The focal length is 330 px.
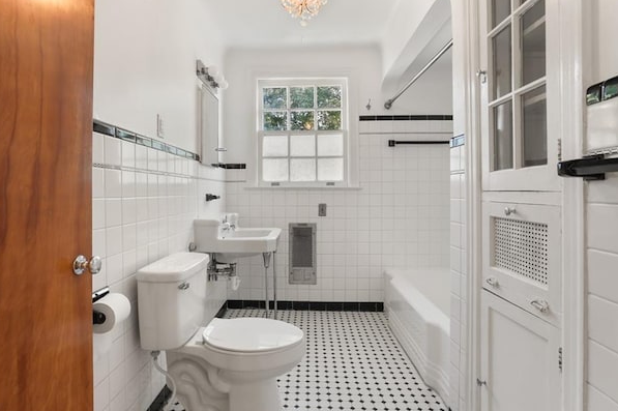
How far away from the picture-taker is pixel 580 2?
2.70 ft

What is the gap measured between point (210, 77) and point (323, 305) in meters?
2.22

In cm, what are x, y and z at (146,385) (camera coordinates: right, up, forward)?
(-78, -86, 153)

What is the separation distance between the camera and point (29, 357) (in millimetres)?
696

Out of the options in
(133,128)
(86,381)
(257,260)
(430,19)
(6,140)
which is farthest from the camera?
(257,260)

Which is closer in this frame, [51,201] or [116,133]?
[51,201]

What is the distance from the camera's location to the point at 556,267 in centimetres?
96

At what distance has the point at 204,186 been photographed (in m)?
2.46

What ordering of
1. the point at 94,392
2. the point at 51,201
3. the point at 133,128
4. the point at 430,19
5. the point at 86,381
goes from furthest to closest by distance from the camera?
the point at 430,19, the point at 133,128, the point at 94,392, the point at 86,381, the point at 51,201

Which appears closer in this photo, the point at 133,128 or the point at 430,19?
the point at 133,128

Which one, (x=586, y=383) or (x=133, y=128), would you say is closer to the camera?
(x=586, y=383)

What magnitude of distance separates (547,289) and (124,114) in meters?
1.67

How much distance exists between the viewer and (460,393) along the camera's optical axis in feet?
4.79

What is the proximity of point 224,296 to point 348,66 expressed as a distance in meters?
2.45

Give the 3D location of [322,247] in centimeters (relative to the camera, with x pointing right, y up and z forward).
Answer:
(13, -40, 310)

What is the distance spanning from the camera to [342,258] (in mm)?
3099

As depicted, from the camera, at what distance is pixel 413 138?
3.11 meters

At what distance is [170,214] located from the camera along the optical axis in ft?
6.01

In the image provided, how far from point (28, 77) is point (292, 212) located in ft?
8.12

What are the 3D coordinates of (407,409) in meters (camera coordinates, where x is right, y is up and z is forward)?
(0.51, -1.05, 1.68)

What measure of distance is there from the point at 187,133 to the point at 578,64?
6.48 ft

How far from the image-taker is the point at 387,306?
9.60ft

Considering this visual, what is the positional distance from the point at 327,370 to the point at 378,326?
2.78ft
